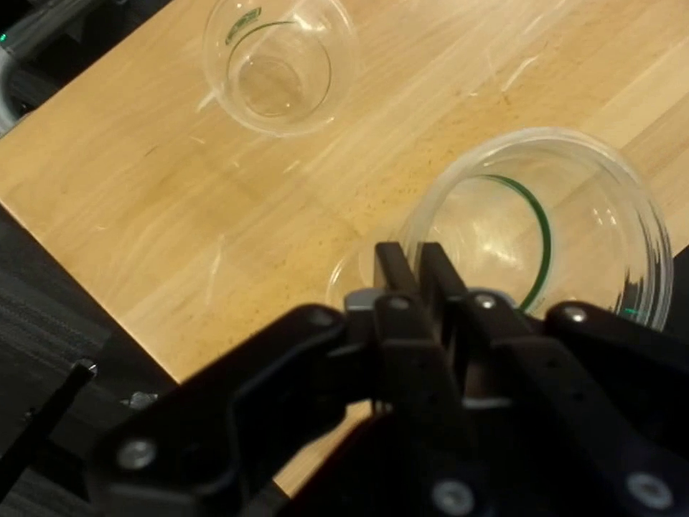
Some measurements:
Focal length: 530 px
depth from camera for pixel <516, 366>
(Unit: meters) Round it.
0.10 meters

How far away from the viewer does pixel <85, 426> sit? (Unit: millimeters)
1203 millimeters

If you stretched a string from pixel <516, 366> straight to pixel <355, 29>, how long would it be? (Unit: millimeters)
393 millimeters

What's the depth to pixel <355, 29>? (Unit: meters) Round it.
0.43 meters

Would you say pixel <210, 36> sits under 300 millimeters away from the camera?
no

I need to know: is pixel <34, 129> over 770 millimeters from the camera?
no

